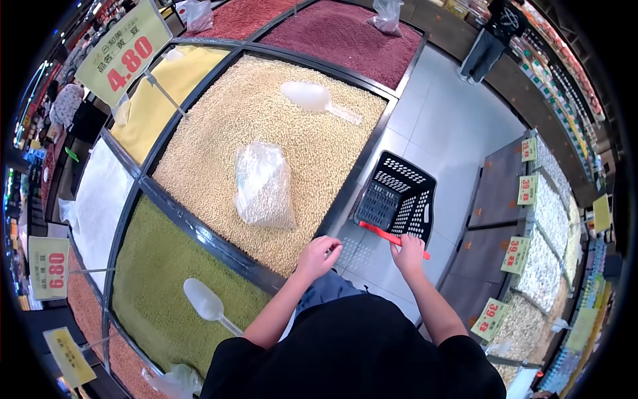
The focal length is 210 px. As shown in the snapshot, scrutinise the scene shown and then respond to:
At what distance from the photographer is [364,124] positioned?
0.670 m

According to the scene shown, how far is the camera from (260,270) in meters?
0.583

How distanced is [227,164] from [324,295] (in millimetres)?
539

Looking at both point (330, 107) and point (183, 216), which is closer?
point (183, 216)

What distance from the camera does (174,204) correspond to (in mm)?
600

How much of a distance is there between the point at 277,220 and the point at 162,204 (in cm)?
46.3

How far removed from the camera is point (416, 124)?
59.02 inches

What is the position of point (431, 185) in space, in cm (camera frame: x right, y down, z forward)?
(62.6, -11.8, 100.4)

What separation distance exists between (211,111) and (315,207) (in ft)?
1.798

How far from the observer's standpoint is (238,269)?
58.4 centimetres

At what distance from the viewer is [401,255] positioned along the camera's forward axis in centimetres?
58.3

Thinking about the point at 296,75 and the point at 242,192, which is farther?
the point at 296,75

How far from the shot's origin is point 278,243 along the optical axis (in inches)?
24.41

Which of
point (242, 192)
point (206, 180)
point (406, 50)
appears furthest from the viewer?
point (406, 50)

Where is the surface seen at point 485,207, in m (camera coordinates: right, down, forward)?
(1.257, 0.006, 1.152)

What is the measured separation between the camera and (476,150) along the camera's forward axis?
4.623 ft

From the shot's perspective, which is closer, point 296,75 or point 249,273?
point 249,273

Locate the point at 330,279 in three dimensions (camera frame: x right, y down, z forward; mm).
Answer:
(48, 263, 716)

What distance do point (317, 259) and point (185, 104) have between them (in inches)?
32.30

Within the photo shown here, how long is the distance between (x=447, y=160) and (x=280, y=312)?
1.728 meters

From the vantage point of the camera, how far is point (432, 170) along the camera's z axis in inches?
58.43

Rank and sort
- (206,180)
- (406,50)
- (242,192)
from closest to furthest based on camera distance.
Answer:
(242,192) → (206,180) → (406,50)

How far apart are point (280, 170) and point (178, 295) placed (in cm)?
56.2
